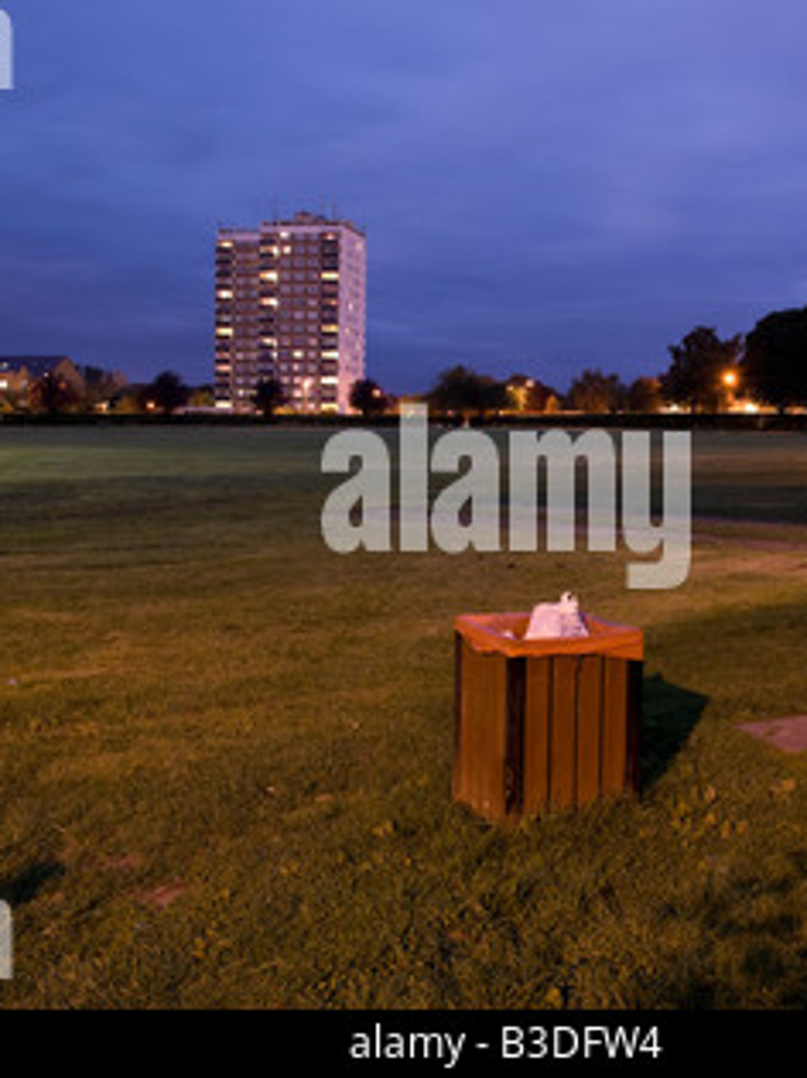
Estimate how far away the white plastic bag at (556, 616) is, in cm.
459.0
